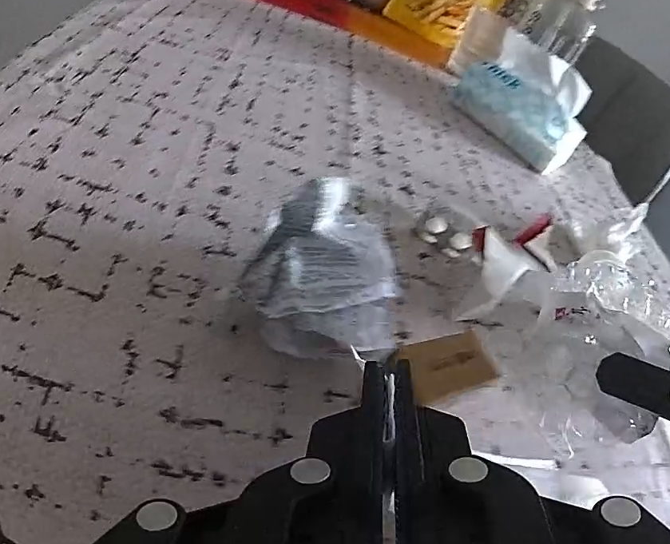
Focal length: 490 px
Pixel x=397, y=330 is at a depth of 9.5 in.
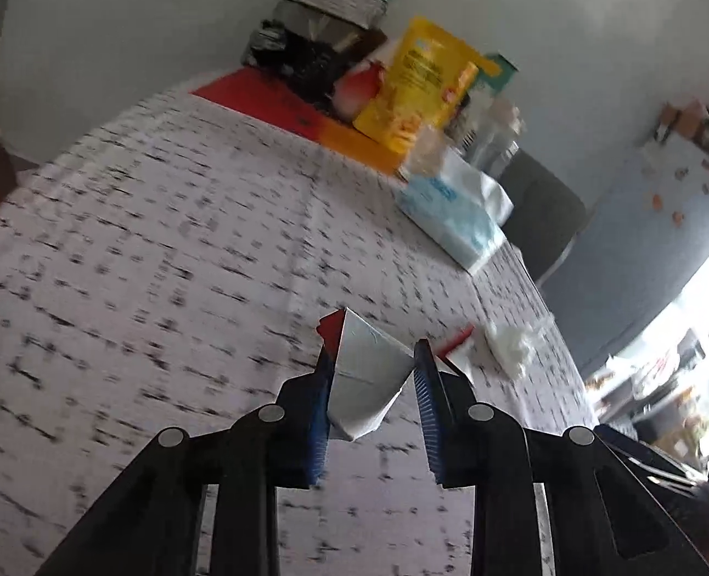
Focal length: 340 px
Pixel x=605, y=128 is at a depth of 34.7 in.
